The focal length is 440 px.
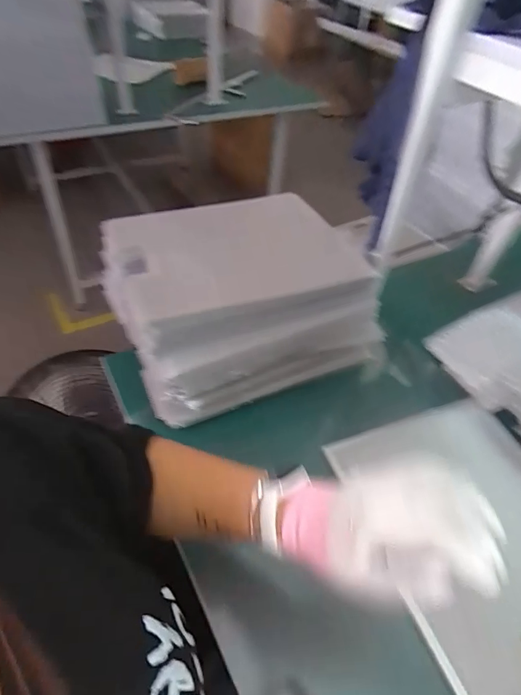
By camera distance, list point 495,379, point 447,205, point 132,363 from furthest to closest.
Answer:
point 447,205 → point 132,363 → point 495,379

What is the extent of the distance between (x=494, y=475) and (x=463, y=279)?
0.455 meters

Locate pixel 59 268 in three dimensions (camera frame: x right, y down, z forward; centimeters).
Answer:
(-80.4, -31.4, 177.1)

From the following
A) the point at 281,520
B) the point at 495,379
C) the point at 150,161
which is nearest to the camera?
the point at 281,520

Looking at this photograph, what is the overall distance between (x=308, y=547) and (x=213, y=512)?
10.2cm

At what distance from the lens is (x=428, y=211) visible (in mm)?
1395

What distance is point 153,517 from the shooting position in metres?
0.414

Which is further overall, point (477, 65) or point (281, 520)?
point (477, 65)

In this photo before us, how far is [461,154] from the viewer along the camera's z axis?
3.992 ft

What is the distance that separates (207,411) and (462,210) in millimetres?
1139

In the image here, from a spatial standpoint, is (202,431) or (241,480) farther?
(202,431)

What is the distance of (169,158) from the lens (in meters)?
2.463

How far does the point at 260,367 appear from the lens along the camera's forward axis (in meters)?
0.639

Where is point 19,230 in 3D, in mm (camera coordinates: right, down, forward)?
(-915, -445, 1682)

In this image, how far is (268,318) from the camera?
613 mm

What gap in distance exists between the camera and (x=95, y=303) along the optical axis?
5.908 feet

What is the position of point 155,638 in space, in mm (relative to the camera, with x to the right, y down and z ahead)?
(-67, 184, 281)

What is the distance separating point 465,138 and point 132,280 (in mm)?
1014

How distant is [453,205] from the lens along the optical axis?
1364 millimetres

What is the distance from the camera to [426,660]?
59.4 centimetres

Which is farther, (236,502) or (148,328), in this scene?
(148,328)

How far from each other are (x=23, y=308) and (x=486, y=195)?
5.615ft

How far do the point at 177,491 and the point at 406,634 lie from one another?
1.437ft
